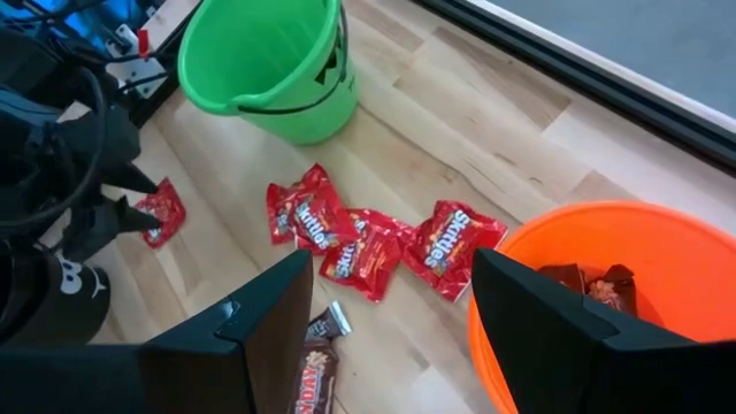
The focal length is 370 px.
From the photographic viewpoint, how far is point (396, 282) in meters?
0.351

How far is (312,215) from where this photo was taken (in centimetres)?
37.6

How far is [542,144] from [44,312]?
0.539 metres

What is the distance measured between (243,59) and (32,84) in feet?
0.845

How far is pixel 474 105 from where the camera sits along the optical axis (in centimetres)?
37.8

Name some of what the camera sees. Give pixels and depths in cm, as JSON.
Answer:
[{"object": "orange pumpkin bucket", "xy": [679, 265], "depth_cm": 21.5}]

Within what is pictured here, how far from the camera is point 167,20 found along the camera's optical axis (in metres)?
0.616

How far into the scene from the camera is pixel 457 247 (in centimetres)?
32.9

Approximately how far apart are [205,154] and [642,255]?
48.0 cm

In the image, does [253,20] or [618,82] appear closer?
[618,82]

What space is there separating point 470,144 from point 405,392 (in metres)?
0.237

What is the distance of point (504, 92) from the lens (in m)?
0.370

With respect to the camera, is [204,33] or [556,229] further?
[204,33]

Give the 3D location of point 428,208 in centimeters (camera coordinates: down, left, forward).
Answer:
(0.4, -6.0, 36.2)

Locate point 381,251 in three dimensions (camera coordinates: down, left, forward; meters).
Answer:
(0.045, -0.014, 0.357)

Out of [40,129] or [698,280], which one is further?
[40,129]

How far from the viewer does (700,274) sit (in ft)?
0.672

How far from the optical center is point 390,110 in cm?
41.2
